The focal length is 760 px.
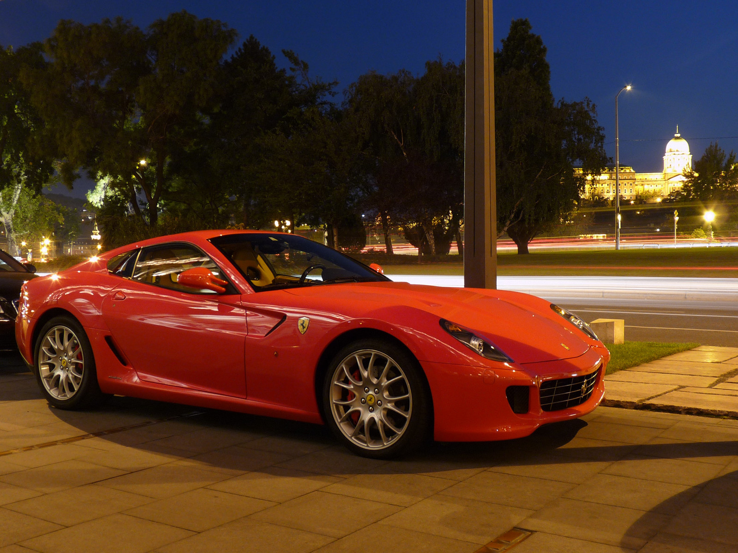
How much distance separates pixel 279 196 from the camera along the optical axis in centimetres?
4222

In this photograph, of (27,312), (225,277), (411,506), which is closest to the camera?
(411,506)

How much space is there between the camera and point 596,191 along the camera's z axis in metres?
43.7

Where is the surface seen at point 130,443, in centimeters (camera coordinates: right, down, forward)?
(-152, 106, 486)

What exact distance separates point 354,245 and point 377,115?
7.05m

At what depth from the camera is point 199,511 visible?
11.6 ft

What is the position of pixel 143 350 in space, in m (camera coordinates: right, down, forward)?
(-1.57, 0.51, 5.32)

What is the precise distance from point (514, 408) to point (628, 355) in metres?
4.23

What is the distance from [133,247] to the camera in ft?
19.1

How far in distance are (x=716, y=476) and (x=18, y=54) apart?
51431mm

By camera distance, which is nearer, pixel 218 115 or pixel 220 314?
pixel 220 314

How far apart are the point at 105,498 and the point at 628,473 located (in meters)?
2.70

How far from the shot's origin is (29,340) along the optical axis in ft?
19.9

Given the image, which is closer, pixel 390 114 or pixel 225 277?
pixel 225 277

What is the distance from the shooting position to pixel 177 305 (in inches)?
204

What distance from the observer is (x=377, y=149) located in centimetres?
4178

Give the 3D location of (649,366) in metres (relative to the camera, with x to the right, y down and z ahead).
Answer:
(2.69, 0.87, 7.34)

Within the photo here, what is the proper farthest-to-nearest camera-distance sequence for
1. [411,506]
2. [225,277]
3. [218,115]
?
[218,115], [225,277], [411,506]

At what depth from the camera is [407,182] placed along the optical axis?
39031 mm

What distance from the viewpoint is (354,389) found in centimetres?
445

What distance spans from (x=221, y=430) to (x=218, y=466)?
2.99 feet

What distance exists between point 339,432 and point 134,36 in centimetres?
4465

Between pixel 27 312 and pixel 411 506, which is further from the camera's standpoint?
pixel 27 312
